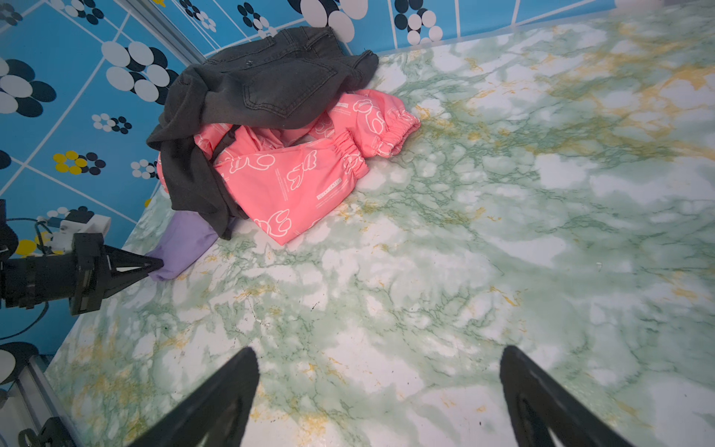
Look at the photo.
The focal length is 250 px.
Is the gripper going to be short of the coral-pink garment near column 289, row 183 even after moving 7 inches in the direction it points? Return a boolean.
true

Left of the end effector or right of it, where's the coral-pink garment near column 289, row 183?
The coral-pink garment near column 289, row 183? left.

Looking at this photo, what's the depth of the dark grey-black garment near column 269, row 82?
It's about 15.2 inches away.

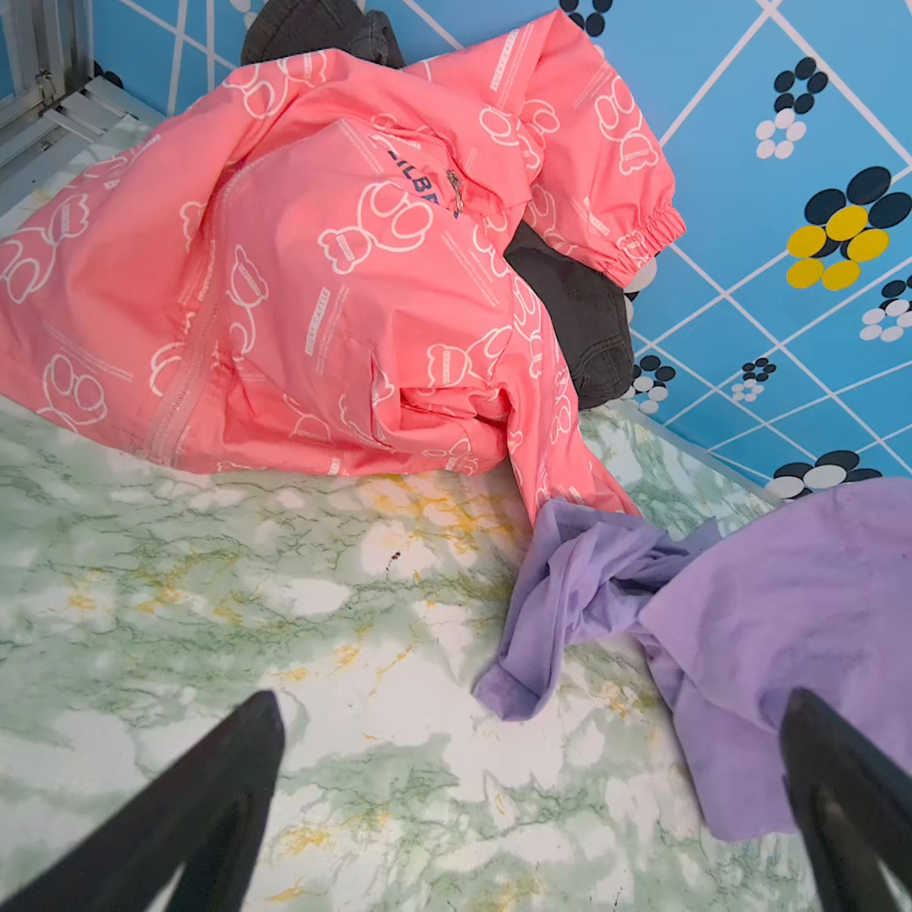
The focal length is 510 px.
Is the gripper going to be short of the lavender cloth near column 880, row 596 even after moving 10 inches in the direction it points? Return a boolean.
false

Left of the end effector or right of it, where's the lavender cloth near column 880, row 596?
The lavender cloth near column 880, row 596? right.

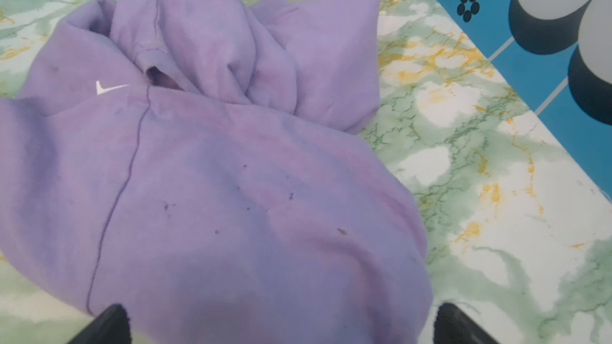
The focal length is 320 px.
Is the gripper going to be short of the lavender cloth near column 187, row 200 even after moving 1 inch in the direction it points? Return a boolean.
true

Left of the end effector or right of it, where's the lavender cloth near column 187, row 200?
The lavender cloth near column 187, row 200? left.

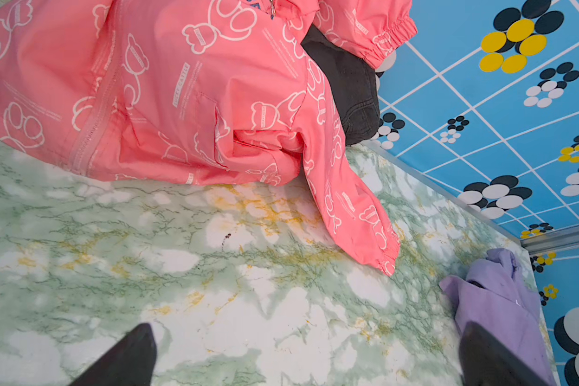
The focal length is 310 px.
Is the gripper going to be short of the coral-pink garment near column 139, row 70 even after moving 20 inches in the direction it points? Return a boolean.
false

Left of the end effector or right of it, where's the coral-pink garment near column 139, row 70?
The coral-pink garment near column 139, row 70? left.

